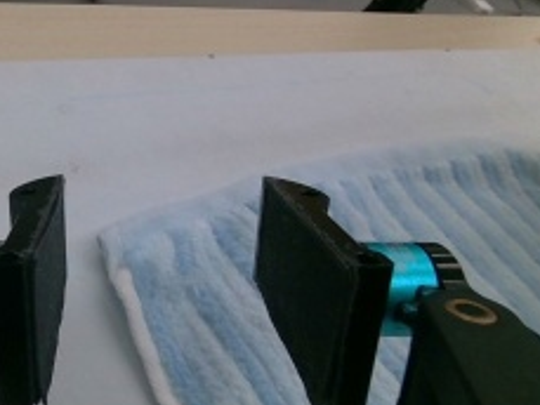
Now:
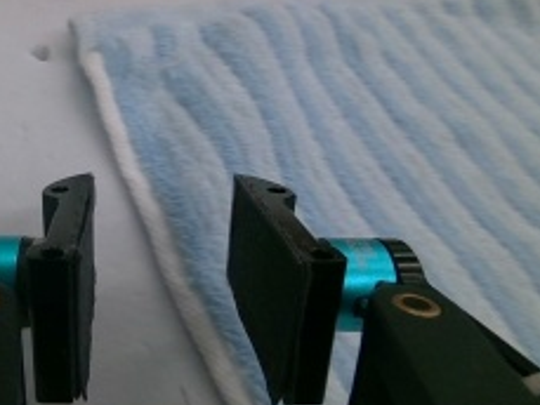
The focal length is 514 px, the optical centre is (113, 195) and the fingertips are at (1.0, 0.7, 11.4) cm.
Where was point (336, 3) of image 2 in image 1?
[330, 175]
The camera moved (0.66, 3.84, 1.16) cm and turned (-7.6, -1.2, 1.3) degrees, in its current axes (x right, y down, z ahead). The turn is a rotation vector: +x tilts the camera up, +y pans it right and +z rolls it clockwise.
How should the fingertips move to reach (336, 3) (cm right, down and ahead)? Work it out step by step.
Match in image 1: (330, 175)
Lens distortion: small
Corrected for the turn = (330, 175) rotated by (7.6, 1.2, -1.3) degrees = (345, 100)
Disparity in y = 100 - 3 = 97 px
Pixels from centre = 100 - 195 = -95 px
Depth = (focal length * move down - pixels from centre * move ahead) / disparity = (514 * 3.84 - (-95) * 1.16) / 97 = (1973.76 - (-110.2)) / 97 = 2083.96 / 97 = 21.5 cm
Right of the camera = (x - centre x) * depth / focal length = (336 - 113) * 21.5 / 514 = 9.3 cm
Down from the camera = (y - centre y) * depth / focal length = (3 - 195) * 21.5 / 514 = -8.0 cm
Offset = (right, down, depth) - fingertips = (9.3, -8.0, 21.5) - (1.0, 0.7, 11.4) = (8.3, -8.7, 10.1) cm
If I closed now, would that point be between the fingertips? no
